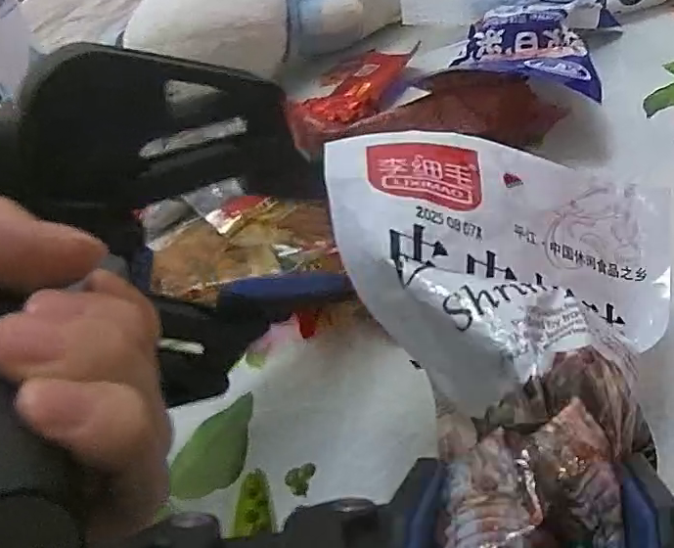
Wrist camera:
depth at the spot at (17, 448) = 12.7 cm
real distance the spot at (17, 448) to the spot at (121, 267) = 9.2 cm
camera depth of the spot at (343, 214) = 16.7 cm
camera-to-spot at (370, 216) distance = 16.6 cm
